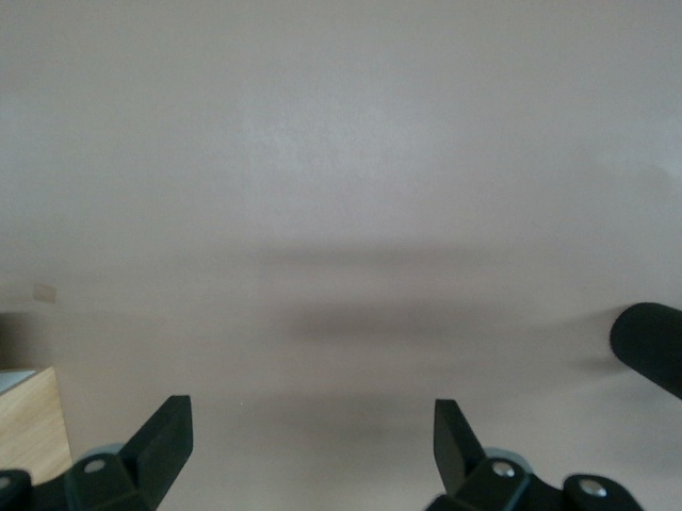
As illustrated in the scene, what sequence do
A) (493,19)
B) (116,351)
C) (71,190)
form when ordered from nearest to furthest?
(493,19) → (71,190) → (116,351)

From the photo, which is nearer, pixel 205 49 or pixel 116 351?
pixel 205 49

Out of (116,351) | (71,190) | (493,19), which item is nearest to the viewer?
(493,19)

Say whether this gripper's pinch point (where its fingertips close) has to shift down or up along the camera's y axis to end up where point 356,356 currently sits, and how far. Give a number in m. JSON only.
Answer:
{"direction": "down", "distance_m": 0.076}

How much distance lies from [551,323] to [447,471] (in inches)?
19.61

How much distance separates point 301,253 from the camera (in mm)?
541

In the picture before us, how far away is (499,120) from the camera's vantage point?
20.14 inches

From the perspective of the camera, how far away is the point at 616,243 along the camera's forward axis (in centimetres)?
53.8

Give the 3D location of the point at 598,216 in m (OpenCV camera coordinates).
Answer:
(0.331, -0.053, 0.532)

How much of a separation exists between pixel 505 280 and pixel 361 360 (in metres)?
0.22

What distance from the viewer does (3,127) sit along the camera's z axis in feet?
1.69

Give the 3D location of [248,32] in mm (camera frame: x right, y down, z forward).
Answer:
(-115, -272, 494)

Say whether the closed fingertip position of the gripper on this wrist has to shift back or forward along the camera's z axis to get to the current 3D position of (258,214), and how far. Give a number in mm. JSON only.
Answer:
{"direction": "forward", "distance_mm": 369}

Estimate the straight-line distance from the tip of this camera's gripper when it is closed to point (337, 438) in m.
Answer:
0.47

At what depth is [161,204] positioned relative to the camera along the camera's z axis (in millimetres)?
530

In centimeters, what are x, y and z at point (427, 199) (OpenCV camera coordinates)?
(10.8, -7.4, 52.9)

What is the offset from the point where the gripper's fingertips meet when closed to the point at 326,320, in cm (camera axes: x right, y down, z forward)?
(-1.2, 2.6, 39.3)

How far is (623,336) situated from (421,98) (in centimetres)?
40.6

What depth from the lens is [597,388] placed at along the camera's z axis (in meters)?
0.57

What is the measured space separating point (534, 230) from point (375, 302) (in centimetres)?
22.8

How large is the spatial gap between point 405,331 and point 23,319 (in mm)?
520

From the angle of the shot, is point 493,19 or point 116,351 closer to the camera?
point 493,19

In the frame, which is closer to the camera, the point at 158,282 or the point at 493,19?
the point at 493,19

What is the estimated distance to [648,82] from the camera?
50.3cm

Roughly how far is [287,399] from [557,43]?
577 mm

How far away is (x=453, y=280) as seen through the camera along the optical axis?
547mm

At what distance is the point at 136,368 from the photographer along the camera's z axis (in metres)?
0.57
